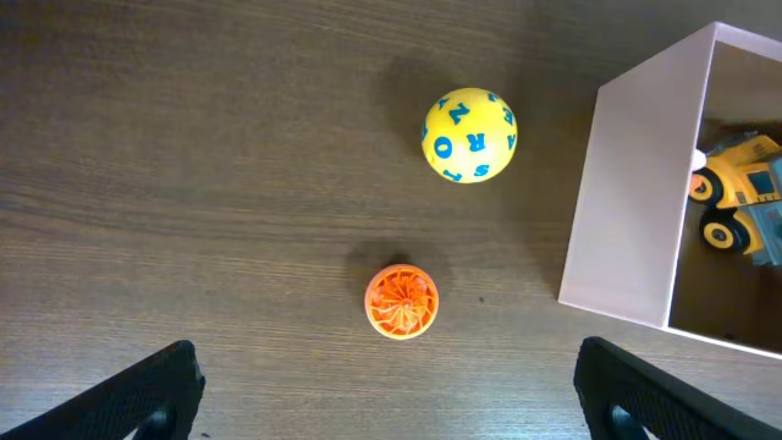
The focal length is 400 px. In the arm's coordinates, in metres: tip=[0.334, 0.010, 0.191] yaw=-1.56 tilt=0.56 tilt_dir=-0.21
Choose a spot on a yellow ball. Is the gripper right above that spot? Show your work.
Yellow ball: at (468, 135)
Spot straight below the gripper: (353, 288)
Gap right in the image ≈ 0.068 m
Gap up in the image ≈ 0.101 m
Image right, in the arm's axes = (cos(yaw), sin(yaw)) = (cos(-1.56), sin(-1.56)) = (0.011, -1.000)
Image up, in the arm's axes = (-sin(yaw), cos(yaw)) = (1.000, 0.011)
Move = gap right × image right + gap up × image up = 0.068 × (0.011, -1.000) + 0.101 × (1.000, 0.011) = (0.102, -0.067) m
Target = tip + move = (0.334, 0.010) + (0.102, -0.067) = (0.436, -0.057) m
Length of the move = √(0.102² + (-0.067)²) = 0.122 m
Lined up (within 0.02 m)? 0.122 ≥ 0.02, so no
